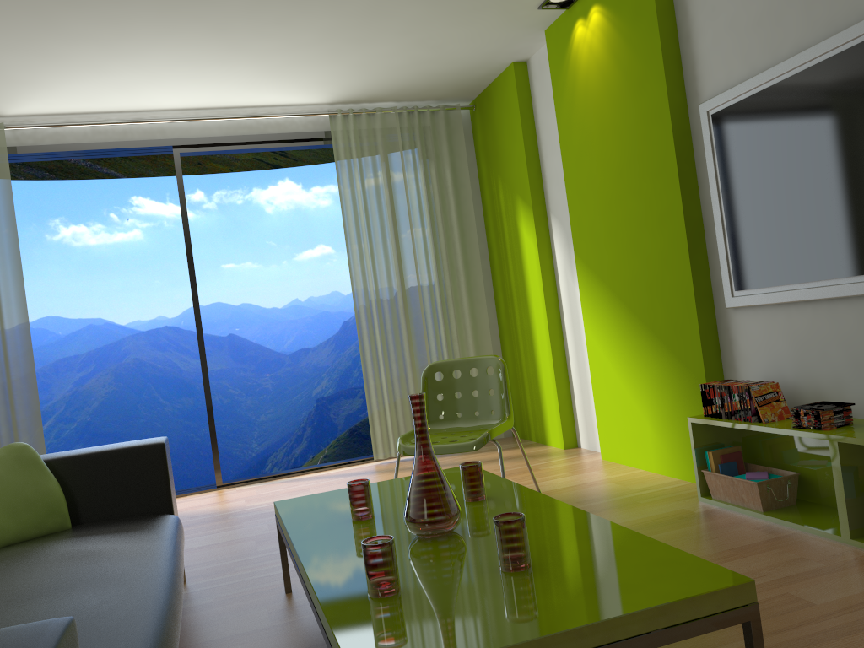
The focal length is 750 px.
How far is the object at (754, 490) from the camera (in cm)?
317.2
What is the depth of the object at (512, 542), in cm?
174.9
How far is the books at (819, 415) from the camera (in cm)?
276.5
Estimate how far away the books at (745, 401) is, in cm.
315.6
